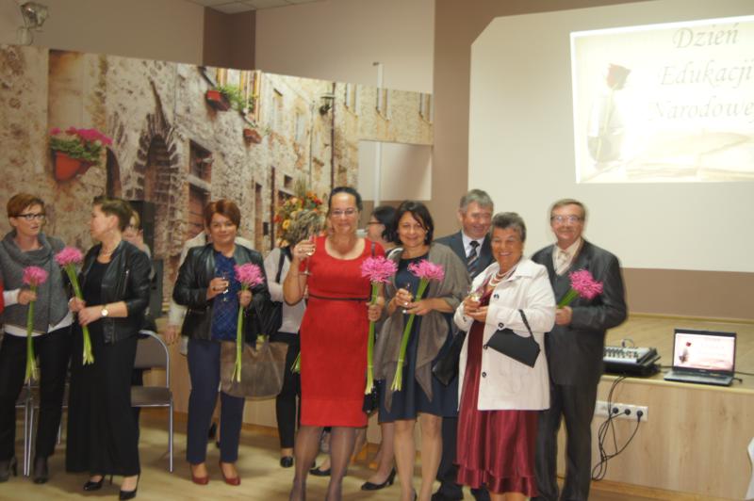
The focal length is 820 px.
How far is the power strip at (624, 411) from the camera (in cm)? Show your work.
Edge pixels: (595, 408), (648, 415)
True size ≈ 32.3 cm
Apparent size = √((648 - 595)² + (415 - 408)²) = 53 px
Distance = focal length × true size / apparent size = 820 × 32.3 / 53 = 499.7 cm
